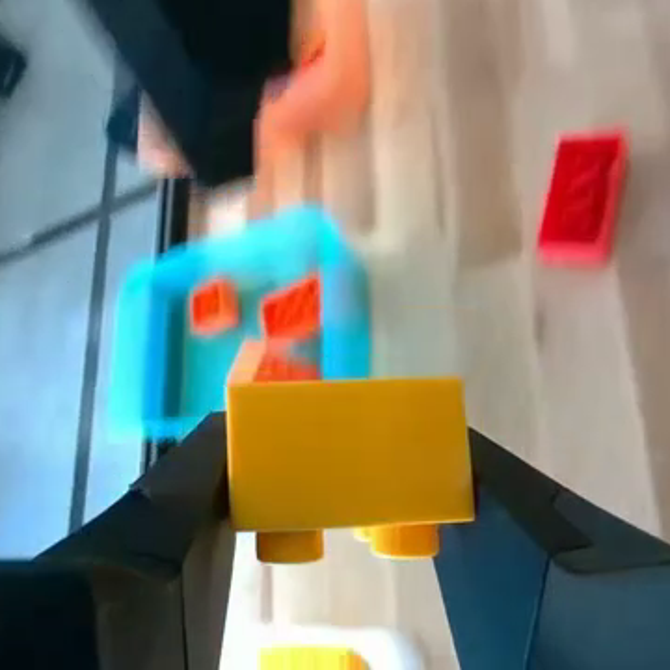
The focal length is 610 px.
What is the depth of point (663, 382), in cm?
28.6
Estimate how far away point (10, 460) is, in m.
2.298
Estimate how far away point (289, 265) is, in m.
0.442
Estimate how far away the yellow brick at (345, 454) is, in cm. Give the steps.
Physical size ≈ 3.0 cm
Edges: (230, 458), (468, 450)
Size in pixels = sqrt((468 - 230)^2 + (458 - 450)^2) = 238 px
Depth = focal length * physical size / size in pixels = 610 * 3.0 / 238 = 7.7 cm
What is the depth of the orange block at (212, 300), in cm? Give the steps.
Physical size ≈ 4.1 cm
Edges: (211, 280), (216, 334)
Size in pixels = sqrt((216 - 211)^2 + (334 - 280)^2) = 54 px
Depth = focal length * physical size / size in pixels = 610 * 4.1 / 54 = 46.3 cm
